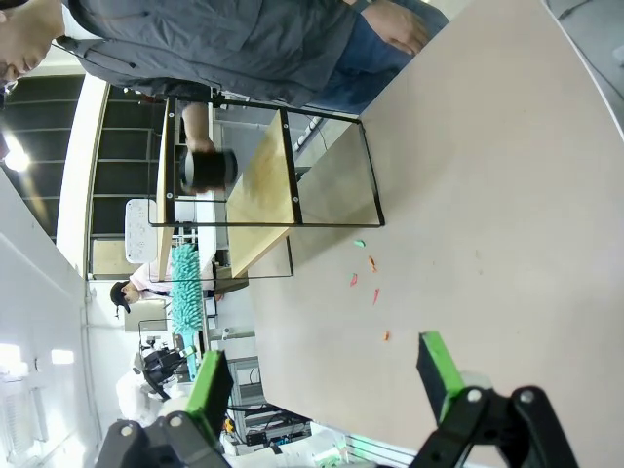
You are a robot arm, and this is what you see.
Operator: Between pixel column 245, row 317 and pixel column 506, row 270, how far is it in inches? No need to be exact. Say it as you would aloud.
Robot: one hundred sixty-seven inches
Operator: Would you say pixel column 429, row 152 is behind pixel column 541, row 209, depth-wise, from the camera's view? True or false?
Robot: true
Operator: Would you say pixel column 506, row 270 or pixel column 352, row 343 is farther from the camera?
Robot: pixel column 352, row 343
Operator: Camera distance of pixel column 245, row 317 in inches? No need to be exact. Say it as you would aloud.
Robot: one hundred seventy-one inches
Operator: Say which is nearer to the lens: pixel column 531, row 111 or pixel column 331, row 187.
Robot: pixel column 531, row 111
